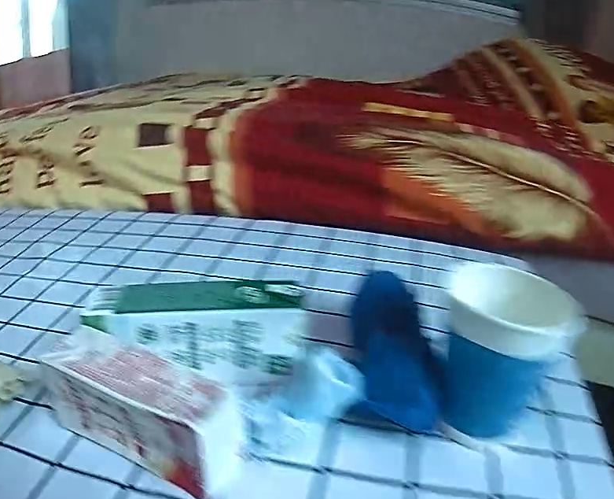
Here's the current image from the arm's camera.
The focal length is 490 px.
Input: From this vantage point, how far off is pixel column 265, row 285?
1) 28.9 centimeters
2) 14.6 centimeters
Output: 1) 28.9 centimeters
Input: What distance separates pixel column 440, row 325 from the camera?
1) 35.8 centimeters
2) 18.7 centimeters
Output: 1) 35.8 centimeters
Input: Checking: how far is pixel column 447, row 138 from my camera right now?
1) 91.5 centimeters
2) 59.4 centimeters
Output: 2) 59.4 centimeters
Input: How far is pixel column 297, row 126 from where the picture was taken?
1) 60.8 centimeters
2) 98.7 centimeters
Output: 1) 60.8 centimeters
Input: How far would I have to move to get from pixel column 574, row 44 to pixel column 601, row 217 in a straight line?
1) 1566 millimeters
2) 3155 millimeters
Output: 1) 1566 millimeters
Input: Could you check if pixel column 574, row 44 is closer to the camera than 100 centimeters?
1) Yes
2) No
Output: 2) No
